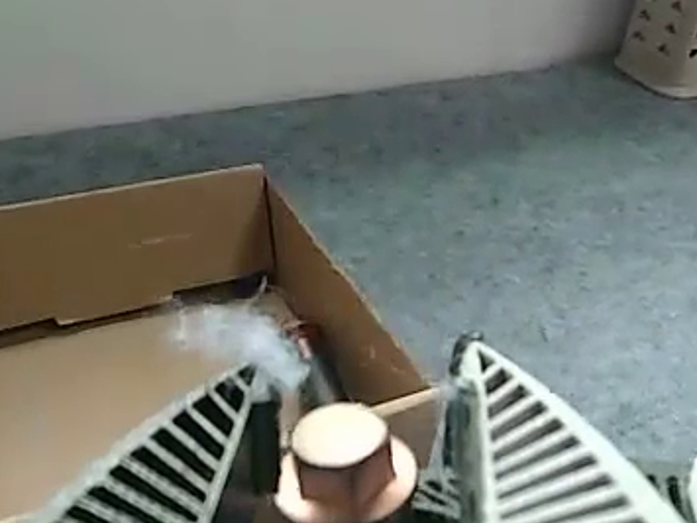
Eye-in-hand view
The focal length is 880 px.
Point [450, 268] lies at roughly 44.7 cm from the camera.
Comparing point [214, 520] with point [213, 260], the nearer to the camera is point [214, 520].
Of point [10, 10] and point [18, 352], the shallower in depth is point [18, 352].
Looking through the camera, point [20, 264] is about 35.6 cm away.
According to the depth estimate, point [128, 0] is 48.6 cm from the camera.
